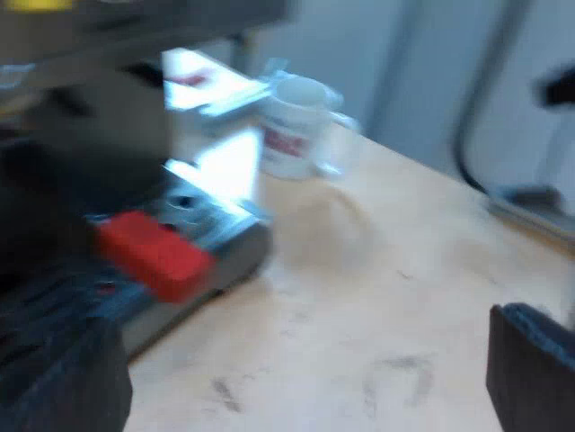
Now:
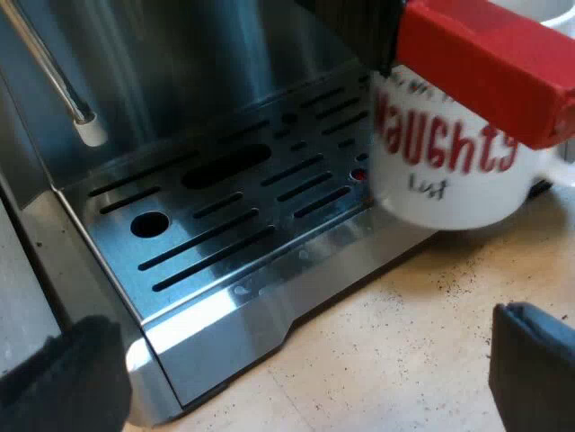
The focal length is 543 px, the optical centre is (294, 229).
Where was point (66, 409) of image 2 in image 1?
on the gripper
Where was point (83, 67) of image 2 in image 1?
out of view
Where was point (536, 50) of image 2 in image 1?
[170, 256]
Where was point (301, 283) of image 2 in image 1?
hidden
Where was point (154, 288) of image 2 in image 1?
out of view
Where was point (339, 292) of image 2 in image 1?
hidden
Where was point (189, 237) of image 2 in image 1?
out of view
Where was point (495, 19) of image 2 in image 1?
[151, 235]
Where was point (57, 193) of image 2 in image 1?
out of view
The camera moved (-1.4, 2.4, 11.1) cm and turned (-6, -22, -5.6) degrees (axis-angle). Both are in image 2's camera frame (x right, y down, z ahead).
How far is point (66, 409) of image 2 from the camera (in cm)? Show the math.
Match in image 1: it moves with the camera, so can't triangulate
Depth ≈ 9.5 cm
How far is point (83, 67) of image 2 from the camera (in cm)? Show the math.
Match in image 1: out of view, so can't triangulate
Depth ≈ 26.8 cm
